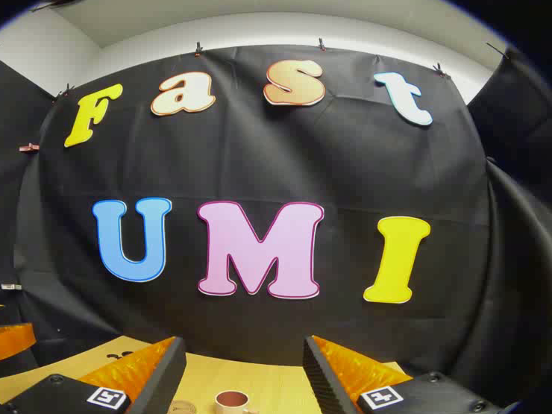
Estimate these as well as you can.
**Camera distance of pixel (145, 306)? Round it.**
About 0.68m

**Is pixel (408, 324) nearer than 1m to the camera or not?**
Yes

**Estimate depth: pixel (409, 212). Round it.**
About 0.65m

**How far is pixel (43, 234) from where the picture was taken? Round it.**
About 0.66m

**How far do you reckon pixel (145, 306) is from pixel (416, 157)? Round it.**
About 1.07m

